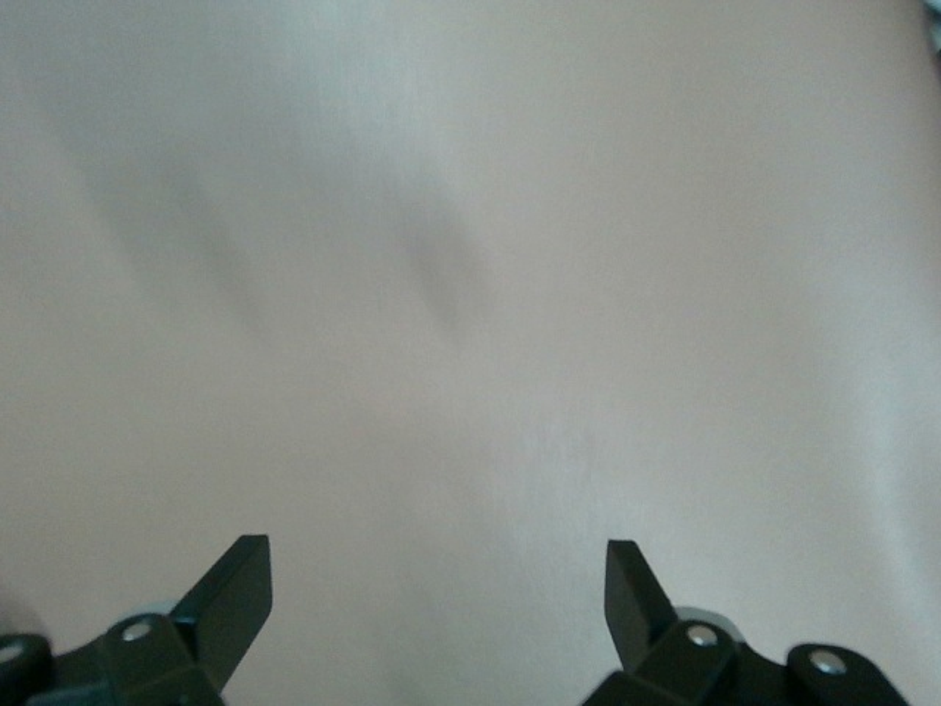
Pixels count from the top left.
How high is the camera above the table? It's 299 millimeters up.
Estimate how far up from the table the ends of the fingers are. The drop is 143 millimeters.
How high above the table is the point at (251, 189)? It's 0 millimeters up.
